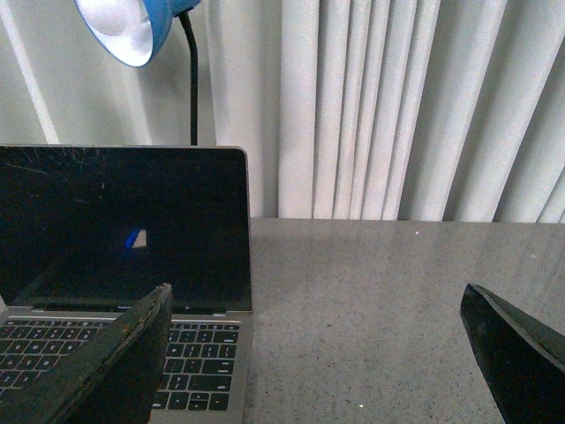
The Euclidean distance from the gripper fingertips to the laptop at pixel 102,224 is 12.9 inches.
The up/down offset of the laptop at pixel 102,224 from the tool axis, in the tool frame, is 4.7 inches down.
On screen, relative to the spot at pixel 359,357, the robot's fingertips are higher.
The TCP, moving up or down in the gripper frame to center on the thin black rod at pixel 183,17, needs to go 2.6 inches up.
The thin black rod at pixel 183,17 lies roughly 16.7 inches from the fingertips.
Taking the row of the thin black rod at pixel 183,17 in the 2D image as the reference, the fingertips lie below it.
